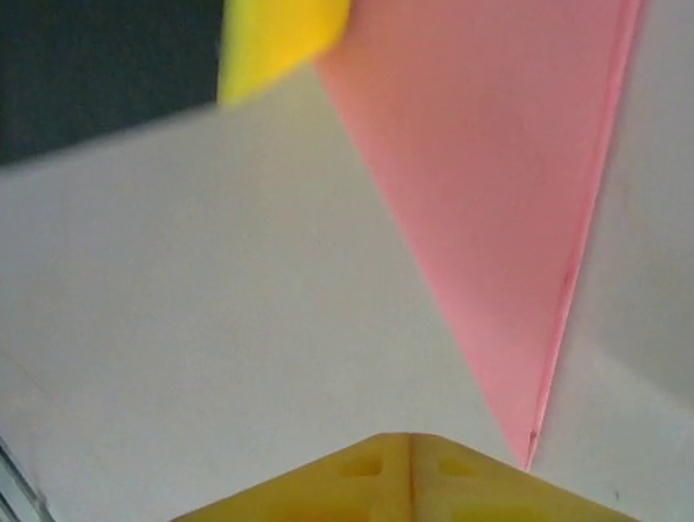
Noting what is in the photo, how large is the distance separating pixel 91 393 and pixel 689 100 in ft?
0.761

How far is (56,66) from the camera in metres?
0.095

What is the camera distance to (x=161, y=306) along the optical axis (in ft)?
0.680

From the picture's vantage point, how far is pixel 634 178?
0.101 m

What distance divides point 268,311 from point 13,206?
0.509 ft

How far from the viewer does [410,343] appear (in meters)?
0.140

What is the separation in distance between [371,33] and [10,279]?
8.79 inches

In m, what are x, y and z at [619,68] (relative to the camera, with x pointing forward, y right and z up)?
(0.099, 0.044, 0.031)

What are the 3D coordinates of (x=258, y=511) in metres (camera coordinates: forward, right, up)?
(0.071, -0.009, -0.027)

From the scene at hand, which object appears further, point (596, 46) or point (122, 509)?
point (122, 509)

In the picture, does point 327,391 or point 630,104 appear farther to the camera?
point 327,391

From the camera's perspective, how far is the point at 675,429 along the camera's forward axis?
4.09 inches

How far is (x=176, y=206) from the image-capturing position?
0.627 feet

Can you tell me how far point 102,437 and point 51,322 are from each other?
0.166 ft

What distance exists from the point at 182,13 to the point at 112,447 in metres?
0.196

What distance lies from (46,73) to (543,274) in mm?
86

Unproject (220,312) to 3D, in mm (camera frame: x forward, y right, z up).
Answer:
(186, -35, -14)

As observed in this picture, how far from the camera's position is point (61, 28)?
3.65 inches

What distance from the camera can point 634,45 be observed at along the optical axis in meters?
0.096

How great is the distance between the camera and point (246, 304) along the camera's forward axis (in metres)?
0.177

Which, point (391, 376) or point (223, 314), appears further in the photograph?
point (223, 314)

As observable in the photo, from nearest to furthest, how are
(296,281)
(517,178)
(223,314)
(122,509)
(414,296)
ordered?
(517,178)
(414,296)
(296,281)
(223,314)
(122,509)

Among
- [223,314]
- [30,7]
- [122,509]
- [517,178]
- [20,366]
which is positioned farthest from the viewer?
[20,366]
